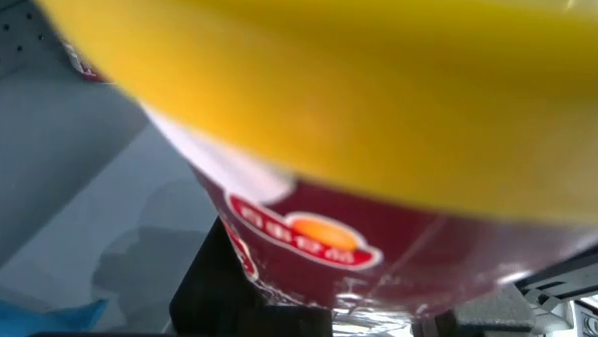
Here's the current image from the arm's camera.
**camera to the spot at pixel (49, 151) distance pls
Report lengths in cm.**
29.3 centimetres.

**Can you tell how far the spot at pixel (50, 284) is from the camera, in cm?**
23.0 centimetres.

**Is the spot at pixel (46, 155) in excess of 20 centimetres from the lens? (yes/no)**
Yes.

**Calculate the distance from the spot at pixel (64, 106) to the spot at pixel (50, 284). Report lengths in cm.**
18.2 centimetres.

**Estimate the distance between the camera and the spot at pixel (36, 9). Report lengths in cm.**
33.6 centimetres.

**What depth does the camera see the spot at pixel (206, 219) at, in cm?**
28.4 centimetres.

